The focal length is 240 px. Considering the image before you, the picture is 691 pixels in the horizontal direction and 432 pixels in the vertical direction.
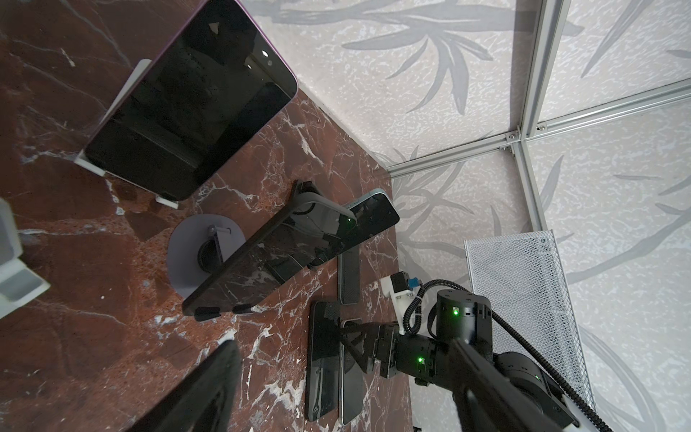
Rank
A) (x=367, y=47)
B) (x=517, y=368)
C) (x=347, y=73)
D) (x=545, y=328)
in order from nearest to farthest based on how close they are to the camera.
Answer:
(x=517, y=368) → (x=367, y=47) → (x=347, y=73) → (x=545, y=328)

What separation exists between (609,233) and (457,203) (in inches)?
12.97

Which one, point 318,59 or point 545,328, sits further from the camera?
point 545,328

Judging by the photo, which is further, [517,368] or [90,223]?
[517,368]

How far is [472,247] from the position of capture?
594 mm

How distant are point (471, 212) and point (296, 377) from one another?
0.62 metres

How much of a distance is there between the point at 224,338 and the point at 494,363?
13.49 inches

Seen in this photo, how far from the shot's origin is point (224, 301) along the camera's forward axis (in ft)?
0.68

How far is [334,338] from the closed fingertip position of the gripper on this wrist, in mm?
333

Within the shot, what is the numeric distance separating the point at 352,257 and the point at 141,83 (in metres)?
0.40

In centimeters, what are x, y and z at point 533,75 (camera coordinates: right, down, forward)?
(35.1, -24.2, 44.9)

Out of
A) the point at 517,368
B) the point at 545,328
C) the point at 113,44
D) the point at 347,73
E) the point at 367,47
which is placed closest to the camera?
the point at 113,44

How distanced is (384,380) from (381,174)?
497 millimetres

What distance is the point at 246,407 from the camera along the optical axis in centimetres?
25.9

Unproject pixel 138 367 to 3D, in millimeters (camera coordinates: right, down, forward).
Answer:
(-162, 112, 191)

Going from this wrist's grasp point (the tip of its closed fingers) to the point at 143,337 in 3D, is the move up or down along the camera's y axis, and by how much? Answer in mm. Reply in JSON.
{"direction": "down", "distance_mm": 41}

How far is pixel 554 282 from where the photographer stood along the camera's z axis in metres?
0.53

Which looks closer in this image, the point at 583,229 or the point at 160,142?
the point at 160,142

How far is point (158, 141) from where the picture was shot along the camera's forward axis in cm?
17.4

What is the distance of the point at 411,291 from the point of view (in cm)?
41.3

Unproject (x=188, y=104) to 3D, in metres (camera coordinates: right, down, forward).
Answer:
(-0.106, -0.071, 0.165)

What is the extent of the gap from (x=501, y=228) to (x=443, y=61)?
1.465 feet

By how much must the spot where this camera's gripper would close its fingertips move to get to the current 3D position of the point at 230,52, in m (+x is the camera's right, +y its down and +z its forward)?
(-0.071, -0.147, 0.058)

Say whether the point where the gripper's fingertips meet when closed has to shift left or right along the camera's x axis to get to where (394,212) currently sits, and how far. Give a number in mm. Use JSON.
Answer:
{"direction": "right", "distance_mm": 66}

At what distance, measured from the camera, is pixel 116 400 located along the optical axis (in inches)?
6.97

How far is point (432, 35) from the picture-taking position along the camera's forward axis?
40.7 cm

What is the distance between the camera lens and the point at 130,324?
0.19 meters
